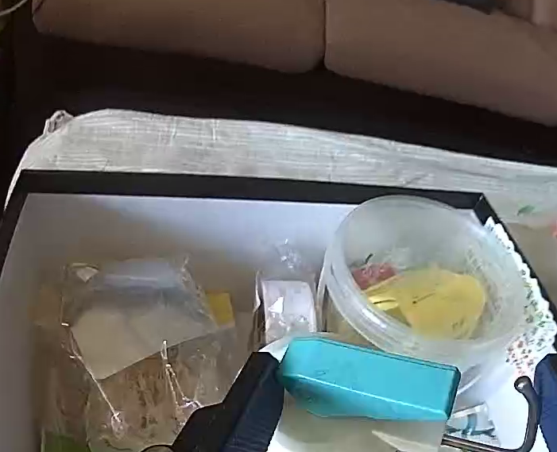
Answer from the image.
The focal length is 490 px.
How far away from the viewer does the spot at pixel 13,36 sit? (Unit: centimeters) The estimated depth of the spot at pixel 13,36 from the camera is 90.7 cm.
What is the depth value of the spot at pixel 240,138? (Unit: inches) The spot at pixel 240,138 has a depth from the camera of 19.0 in.
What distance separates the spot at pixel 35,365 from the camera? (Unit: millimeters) The camera is separated from the spot at pixel 35,365 by 239 mm.
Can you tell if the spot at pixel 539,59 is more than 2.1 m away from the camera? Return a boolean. False
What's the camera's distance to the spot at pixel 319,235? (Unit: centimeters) The spot at pixel 319,235 is at a depth of 28.6 cm.
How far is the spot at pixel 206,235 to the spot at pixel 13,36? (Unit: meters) Measured point to point, the spot at pixel 206,235 and the spot at pixel 13,36 are 0.936 m apart.
